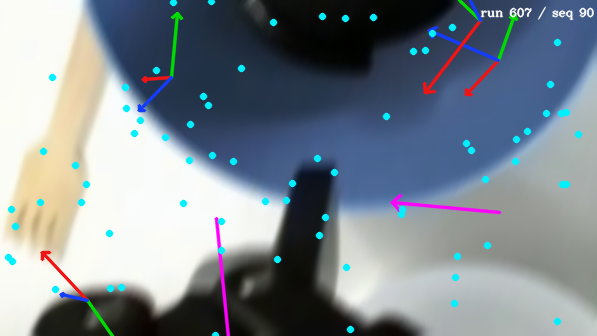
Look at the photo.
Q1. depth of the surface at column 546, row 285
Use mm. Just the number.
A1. 313

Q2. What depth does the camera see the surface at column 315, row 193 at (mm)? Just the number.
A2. 144

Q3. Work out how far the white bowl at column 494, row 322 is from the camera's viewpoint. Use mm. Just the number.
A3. 351

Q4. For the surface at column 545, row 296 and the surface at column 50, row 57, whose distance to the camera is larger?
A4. surface at column 50, row 57

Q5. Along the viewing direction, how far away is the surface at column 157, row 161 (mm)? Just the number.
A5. 372

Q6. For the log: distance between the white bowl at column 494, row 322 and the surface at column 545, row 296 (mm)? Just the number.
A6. 36

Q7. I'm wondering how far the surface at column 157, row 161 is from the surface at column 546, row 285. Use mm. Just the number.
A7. 170

